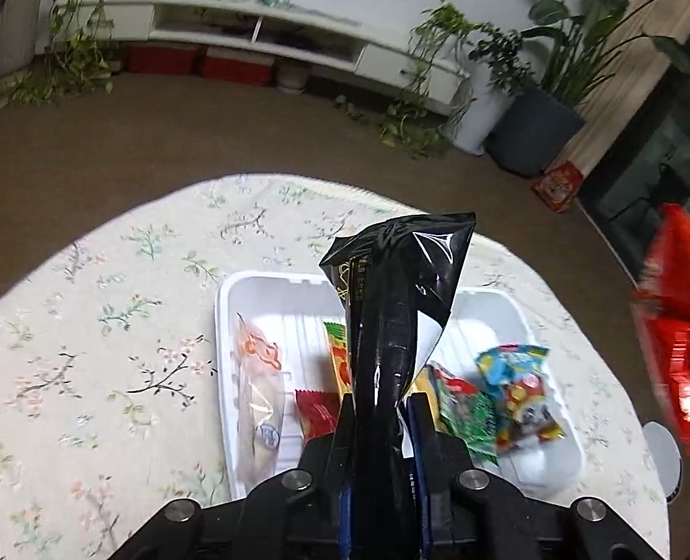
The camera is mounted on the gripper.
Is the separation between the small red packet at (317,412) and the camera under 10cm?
No
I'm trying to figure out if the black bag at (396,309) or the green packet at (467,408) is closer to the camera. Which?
The black bag
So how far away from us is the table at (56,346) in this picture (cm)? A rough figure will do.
21cm
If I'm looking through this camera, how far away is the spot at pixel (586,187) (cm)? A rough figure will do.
226cm
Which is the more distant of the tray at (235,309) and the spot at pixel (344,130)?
The spot at pixel (344,130)
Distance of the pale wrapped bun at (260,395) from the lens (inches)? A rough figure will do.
9in
